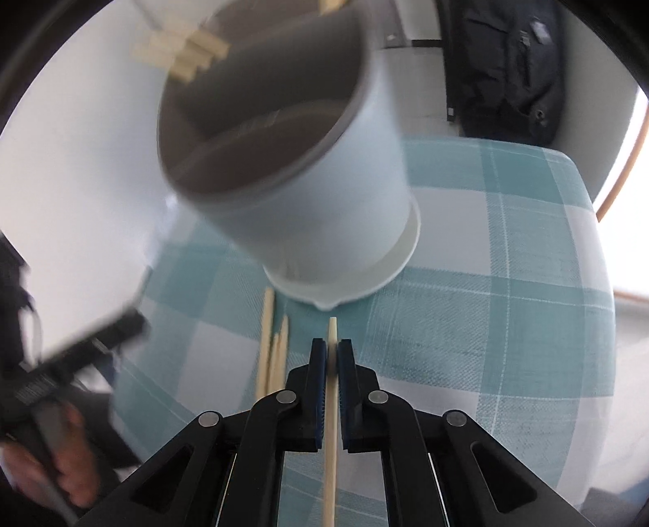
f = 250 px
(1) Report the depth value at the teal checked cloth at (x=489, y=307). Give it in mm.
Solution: ~125 mm
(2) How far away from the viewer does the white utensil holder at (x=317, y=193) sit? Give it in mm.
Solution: ~81 mm
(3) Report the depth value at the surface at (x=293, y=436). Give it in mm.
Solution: ~61 mm
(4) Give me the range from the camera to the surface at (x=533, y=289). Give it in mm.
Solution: ~117 mm
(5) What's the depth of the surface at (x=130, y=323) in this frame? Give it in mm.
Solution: ~119 mm
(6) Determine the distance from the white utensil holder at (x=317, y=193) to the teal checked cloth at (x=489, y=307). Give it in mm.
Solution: ~119 mm
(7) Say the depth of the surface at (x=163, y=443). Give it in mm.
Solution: ~144 mm
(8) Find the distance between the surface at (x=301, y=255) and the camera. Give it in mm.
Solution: ~111 mm
